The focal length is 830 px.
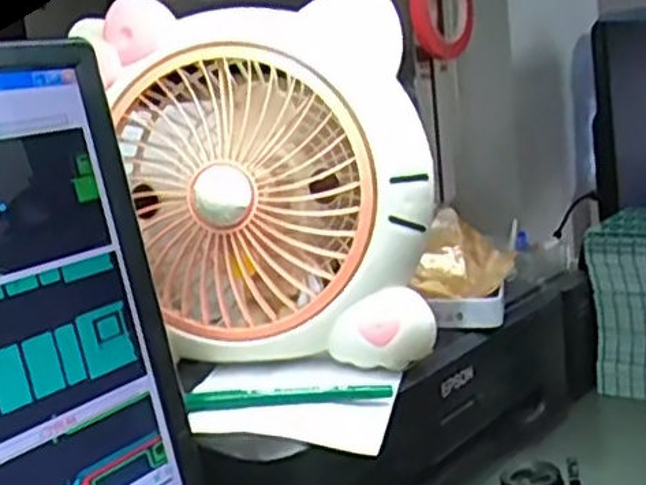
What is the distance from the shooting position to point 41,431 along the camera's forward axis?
413 millimetres

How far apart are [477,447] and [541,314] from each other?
0.125 m

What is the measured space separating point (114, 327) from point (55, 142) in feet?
0.344

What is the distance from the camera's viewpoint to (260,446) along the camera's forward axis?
478 mm

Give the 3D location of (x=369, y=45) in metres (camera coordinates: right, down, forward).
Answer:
(0.030, -0.129, 0.541)

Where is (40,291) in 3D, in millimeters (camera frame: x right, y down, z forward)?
(-145, 25, 420)

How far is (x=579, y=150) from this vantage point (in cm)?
192.0

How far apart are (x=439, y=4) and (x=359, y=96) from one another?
17.30 inches

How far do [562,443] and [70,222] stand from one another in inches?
22.02

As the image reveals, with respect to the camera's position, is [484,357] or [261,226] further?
[484,357]

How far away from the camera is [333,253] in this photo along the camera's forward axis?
541mm

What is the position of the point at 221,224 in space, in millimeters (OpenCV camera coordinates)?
(-66, -12, 537)

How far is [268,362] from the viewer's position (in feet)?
1.902

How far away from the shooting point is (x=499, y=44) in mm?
1770

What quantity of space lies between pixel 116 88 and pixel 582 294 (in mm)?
474

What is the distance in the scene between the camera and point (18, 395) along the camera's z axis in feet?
1.325

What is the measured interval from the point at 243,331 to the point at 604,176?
0.724 meters

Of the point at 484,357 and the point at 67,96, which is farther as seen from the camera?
the point at 484,357

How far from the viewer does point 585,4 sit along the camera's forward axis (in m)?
2.097

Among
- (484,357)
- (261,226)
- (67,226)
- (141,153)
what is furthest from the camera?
(484,357)

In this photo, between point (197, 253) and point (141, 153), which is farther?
point (141, 153)

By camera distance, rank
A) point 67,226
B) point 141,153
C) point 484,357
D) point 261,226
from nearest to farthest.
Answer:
point 67,226
point 261,226
point 141,153
point 484,357

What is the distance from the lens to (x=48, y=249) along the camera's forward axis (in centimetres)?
42.5
